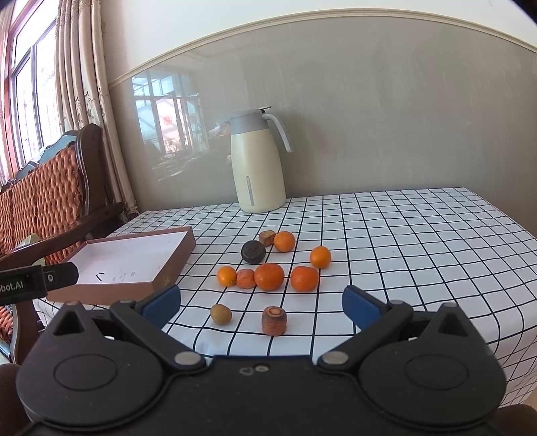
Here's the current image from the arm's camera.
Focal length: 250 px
1. Flicking between left and right images of a stereo camera here, which would appear to jump more: the jug seen at <256, 164> or the brown carrot stump seen at <275, 317>? Format: JSON
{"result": "the brown carrot stump"}
2. In pixel coordinates with the origin at the top-left and y increasing downward, which has the smaller y value: the jug seen at <256, 164> or the brown carrot stump seen at <275, 317>? Format: JSON
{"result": "the jug"}
3. If the two objects were slid sideways until they lined up along the camera's line of sight, which would be blocked from view, the jug seen at <256, 164> or the brown carrot stump seen at <275, 317>? Format: JSON
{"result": "the jug"}
